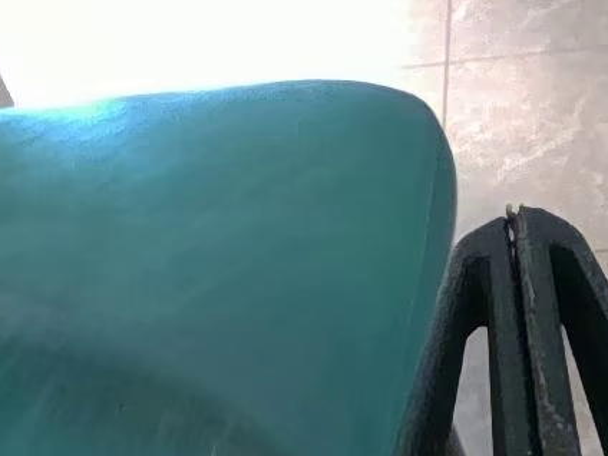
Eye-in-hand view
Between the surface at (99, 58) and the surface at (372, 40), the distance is 0.64 m.
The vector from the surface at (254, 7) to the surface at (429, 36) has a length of 0.49 m.
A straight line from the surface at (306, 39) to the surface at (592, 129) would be 0.74 m long.
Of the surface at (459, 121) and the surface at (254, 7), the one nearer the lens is the surface at (459, 121).
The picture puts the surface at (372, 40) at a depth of 1.98 m.
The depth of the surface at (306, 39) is 2.05 m.
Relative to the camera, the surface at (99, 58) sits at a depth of 2.20 m.
